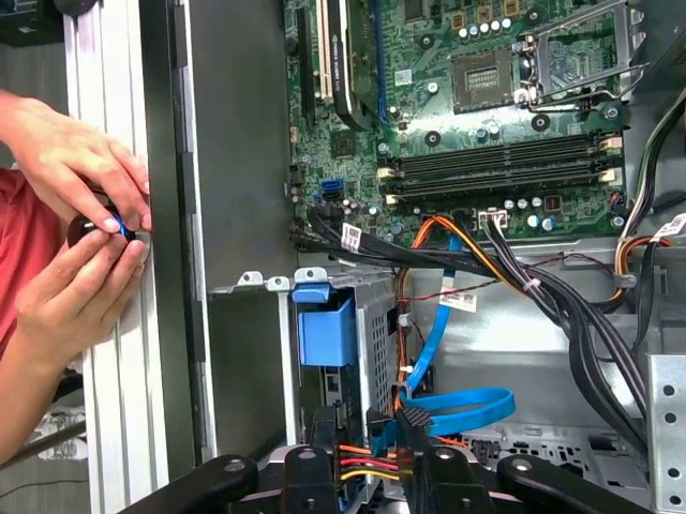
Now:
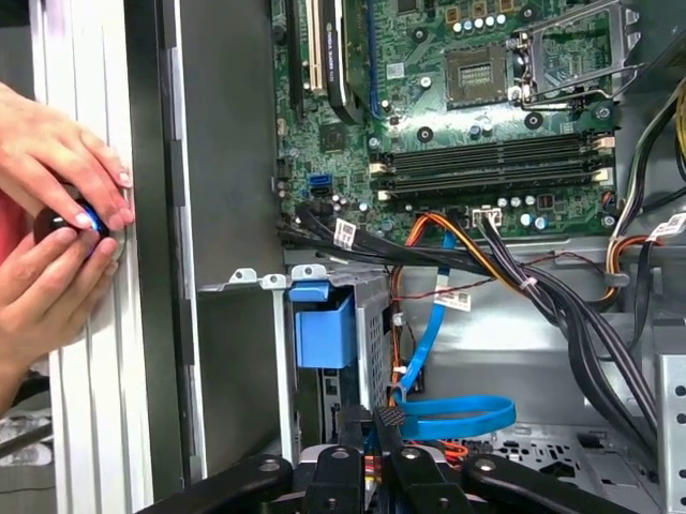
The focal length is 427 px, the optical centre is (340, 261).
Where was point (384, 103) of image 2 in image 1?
[392, 109]
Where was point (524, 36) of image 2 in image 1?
[530, 39]
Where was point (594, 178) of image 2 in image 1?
[601, 178]
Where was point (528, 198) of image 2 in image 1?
[535, 200]
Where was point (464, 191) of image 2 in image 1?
[471, 193]
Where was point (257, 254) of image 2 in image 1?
[270, 257]
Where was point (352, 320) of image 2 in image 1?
[352, 321]
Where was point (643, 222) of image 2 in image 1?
[655, 221]
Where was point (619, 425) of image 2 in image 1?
[616, 425]
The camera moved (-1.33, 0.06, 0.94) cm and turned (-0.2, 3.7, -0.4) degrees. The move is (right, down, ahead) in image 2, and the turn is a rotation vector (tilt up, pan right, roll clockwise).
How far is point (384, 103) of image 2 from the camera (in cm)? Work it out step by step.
In image 1: (392, 109)
Lens distortion: small
Without the rotation = (392, 109) rotated by (0.2, -3.7, 0.4) degrees = (365, 108)
Disparity in x = 365 − 384 = -19 px
Pixels from centre = 365 − 340 = 25 px
Depth = (focal length × move right − pixels from centre × move ahead) ÷ disparity = (427 × (-1.33) − 25 × 0.94) ÷ (-19) = (-567.91 − 23.5) ÷ (-19) = -591.41 ÷ (-19) = 31.1 cm
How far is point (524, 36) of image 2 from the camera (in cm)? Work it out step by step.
In image 1: (530, 39)
Lens distortion: small
Without the rotation = (530, 39) rotated by (0.2, -3.7, 0.4) degrees = (500, 44)
Disparity in x = 500 − 524 = -24 px
Pixels from centre = 500 − 340 = 160 px
Depth = (focal length × move right − pixels from centre × move ahead) ÷ disparity = (427 × (-1.33) − 160 × 0.94) ÷ (-24) = (-567.91 − 150.4) ÷ (-24) = -718.31 ÷ (-24) = 29.9 cm
